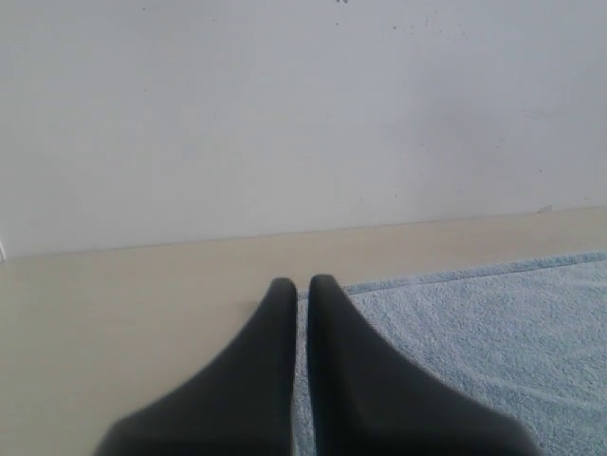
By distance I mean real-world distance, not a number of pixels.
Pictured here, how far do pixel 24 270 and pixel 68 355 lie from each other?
0.255 metres

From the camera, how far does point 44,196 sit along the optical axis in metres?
0.685

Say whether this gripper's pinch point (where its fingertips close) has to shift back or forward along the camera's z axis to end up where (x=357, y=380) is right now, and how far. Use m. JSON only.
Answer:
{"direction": "back", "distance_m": 0.050}

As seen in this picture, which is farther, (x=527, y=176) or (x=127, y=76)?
(x=527, y=176)

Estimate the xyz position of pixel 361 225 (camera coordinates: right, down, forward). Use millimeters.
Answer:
(93, 29, 718)

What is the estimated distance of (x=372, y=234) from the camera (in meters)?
0.689

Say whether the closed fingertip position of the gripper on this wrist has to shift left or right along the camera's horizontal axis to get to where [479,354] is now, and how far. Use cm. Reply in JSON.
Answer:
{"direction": "right", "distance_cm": 16.1}

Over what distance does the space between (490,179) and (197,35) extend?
0.462 meters

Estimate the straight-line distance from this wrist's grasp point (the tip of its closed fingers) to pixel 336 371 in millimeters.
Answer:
48

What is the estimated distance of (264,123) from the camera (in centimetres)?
65.4

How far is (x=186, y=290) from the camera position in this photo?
0.587 m

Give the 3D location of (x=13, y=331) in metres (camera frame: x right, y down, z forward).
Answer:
(-0.327, 0.141, 0.536)

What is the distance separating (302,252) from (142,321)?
0.744ft

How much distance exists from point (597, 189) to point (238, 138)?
0.539 m

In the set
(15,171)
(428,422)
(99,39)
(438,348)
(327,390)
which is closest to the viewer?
(428,422)

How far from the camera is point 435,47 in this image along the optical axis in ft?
2.054

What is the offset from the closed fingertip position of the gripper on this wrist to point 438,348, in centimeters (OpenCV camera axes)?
(12.7, 10.1, 32.3)

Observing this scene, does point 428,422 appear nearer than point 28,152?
Yes

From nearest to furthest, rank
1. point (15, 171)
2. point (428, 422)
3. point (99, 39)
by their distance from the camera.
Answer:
point (428, 422) → point (99, 39) → point (15, 171)

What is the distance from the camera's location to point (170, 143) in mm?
659

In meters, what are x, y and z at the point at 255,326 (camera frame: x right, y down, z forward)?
(-0.009, 0.023, 0.089)

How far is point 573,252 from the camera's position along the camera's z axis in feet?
1.930

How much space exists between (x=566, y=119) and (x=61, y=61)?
27.26 inches

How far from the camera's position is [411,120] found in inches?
26.03

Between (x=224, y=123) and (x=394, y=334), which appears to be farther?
(x=224, y=123)

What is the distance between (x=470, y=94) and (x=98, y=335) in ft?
1.840

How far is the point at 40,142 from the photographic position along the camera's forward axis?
0.653 m
